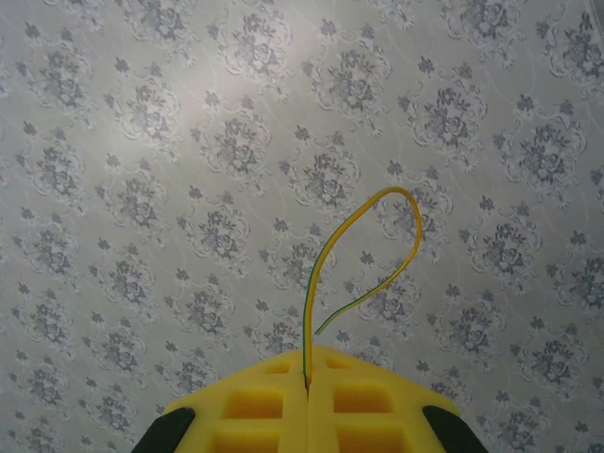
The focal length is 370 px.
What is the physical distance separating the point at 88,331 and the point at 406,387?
0.432 m

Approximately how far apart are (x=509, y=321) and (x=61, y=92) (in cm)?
47.4

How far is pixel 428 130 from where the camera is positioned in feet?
1.028

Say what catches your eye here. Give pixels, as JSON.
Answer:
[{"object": "yellow-green strand", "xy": [319, 263]}]

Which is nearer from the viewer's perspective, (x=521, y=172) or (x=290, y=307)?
(x=521, y=172)

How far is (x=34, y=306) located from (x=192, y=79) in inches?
12.06

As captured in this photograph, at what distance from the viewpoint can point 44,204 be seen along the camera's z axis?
0.371 m

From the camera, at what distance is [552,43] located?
28.7 centimetres

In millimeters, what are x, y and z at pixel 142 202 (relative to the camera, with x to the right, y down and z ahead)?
(-158, -24, 359)

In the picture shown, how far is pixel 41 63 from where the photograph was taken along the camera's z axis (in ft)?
1.100

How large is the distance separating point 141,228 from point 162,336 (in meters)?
0.120

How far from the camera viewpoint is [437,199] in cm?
32.8

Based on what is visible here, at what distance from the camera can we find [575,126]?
30.0cm

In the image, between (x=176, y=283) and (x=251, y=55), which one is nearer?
(x=251, y=55)

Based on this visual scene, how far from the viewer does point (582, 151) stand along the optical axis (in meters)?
0.305

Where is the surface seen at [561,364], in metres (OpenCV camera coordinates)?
(0.251, 0.134, 0.356)

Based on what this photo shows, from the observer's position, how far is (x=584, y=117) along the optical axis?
298mm
